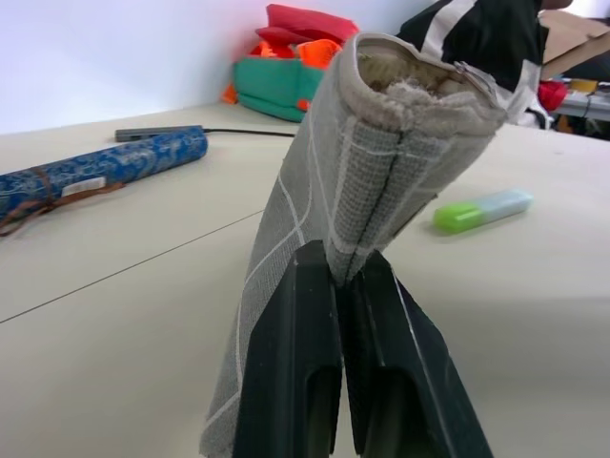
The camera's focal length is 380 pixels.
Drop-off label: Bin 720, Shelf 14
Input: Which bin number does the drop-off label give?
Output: Bin 720
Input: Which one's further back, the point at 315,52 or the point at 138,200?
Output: It would be the point at 315,52.
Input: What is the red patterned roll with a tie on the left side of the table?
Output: The patterned roll is blue, not red.
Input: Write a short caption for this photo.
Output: A black gripper holds up a grey fabric pouch with pale check lines above a light-coloured table.
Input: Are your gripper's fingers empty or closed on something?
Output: They are closed on a piece of grey fabric.
